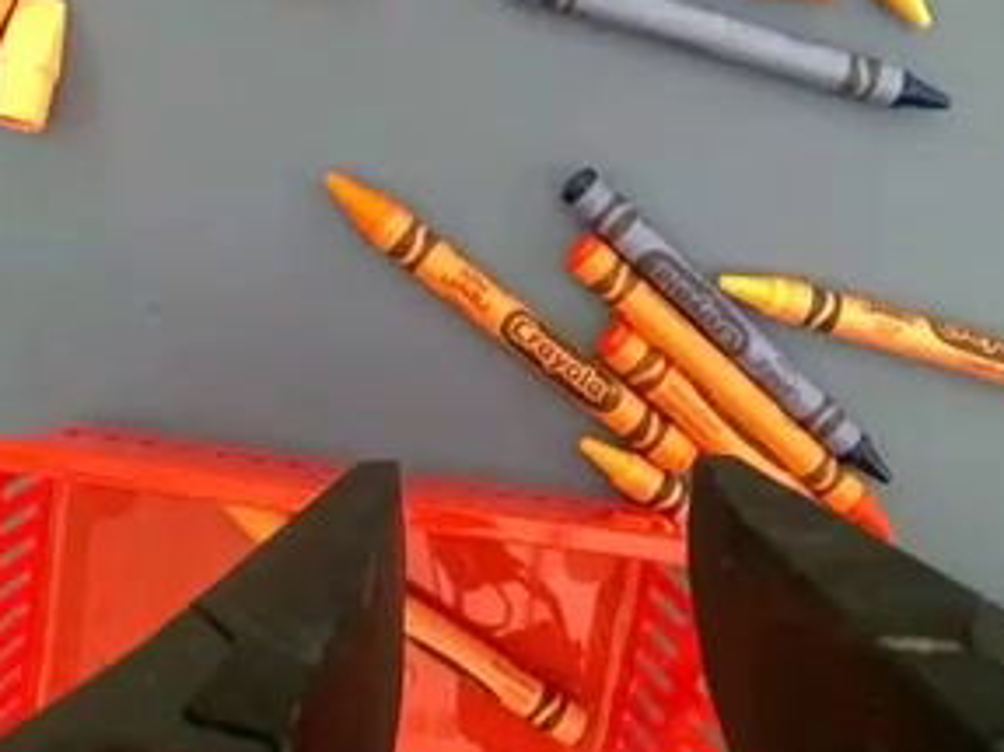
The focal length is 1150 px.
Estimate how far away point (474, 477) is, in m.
0.235
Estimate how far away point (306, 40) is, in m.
0.218
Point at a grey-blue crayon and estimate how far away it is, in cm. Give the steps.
Position in the image: (606, 215)
Endpoints: (571, 179), (884, 480)
Span in the image = sqrt((884 - 571)^2 + (480 - 179)^2) = 434 px
True span: about 9.1 cm
Depth = focal length * true span / span in the image = 1150 * 9.1 / 434 = 24.1 cm
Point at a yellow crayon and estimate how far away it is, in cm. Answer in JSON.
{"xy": [827, 309], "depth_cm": 22.6}
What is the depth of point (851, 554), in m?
0.083
